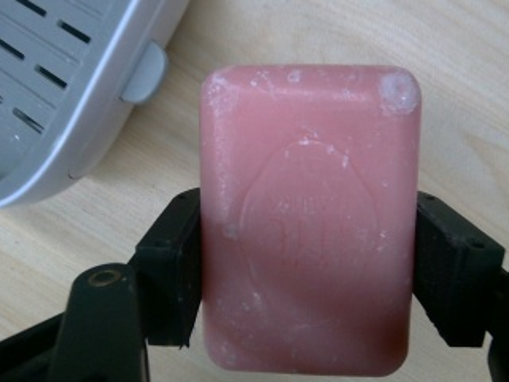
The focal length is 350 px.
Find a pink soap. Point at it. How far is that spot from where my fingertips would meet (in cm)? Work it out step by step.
Where the fingertips would meet: pixel (300, 210), depth ~ 11.2 cm
Pink soap: pixel (309, 128), depth ~ 7.4 cm
Forward = object depth - fingertip depth = 7.4 - 11.2 = -3.8 cm
Right of the fingertips ~ -0.1 cm
Down from the fingertips ~ -2.0 cm
Distance = sqrt(forward**2 + right**2 + down**2) = sqrt((-3.8)**2 + (-0.1)**2 + (-2.0)**2) = 4.3 cm
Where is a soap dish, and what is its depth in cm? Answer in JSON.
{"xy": [50, 66], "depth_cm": 11.7}
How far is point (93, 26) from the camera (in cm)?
11.3
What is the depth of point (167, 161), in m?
0.152
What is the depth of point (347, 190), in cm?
7.5
